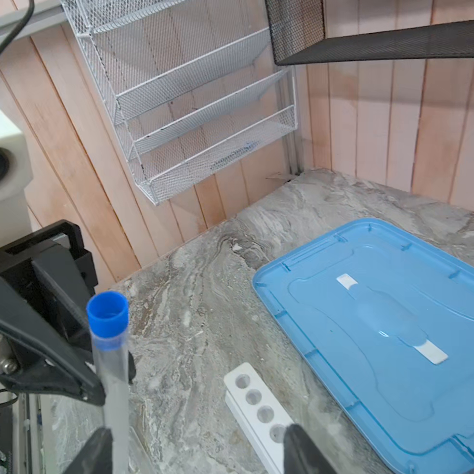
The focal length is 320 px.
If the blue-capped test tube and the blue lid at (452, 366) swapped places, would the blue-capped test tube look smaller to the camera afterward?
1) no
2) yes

2) yes

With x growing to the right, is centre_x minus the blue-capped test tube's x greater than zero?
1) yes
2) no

1) yes

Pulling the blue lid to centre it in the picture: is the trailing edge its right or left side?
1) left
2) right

2) right

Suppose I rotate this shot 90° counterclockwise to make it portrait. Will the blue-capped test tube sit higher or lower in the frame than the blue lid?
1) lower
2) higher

1) lower

